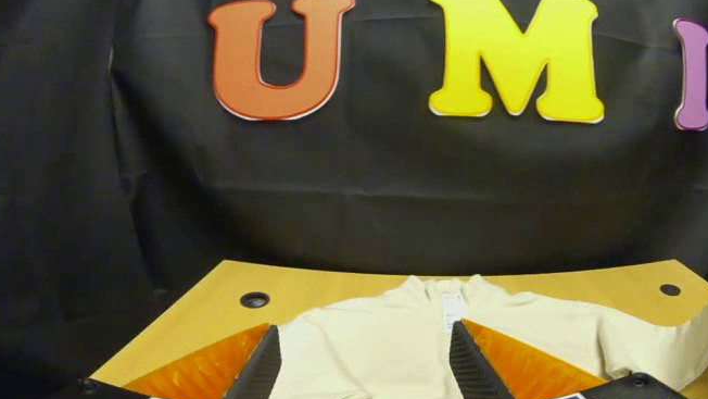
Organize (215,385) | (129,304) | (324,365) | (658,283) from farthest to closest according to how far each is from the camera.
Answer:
1. (129,304)
2. (658,283)
3. (324,365)
4. (215,385)

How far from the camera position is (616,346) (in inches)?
13.59

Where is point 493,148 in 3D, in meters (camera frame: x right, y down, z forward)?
(0.249, -0.102, 0.578)

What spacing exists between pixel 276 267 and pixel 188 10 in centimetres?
66.6

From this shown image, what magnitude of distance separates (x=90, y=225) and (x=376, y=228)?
631 millimetres

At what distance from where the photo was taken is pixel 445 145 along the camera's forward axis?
593mm

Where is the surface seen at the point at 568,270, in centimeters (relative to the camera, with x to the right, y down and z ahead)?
(45.7, 17.8, 63.1)

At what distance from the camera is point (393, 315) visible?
0.502m

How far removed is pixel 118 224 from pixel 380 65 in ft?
2.255

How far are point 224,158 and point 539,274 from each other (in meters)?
0.707

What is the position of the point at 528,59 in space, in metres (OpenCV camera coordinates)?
(0.311, -0.283, 0.519)

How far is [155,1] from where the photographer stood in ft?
1.880

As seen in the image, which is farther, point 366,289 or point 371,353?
point 366,289

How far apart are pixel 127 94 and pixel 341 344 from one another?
28.40 inches

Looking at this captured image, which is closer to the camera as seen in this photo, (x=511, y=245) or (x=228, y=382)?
(x=228, y=382)

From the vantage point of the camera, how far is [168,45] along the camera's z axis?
0.608 metres

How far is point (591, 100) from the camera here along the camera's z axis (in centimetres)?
51.8

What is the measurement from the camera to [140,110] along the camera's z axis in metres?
0.644

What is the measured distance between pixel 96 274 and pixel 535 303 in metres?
0.900

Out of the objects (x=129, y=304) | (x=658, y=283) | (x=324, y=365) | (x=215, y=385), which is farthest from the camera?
(x=129, y=304)

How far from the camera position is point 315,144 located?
2.098ft

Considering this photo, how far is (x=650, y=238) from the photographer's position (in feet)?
1.906

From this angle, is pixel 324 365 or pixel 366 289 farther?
pixel 366 289
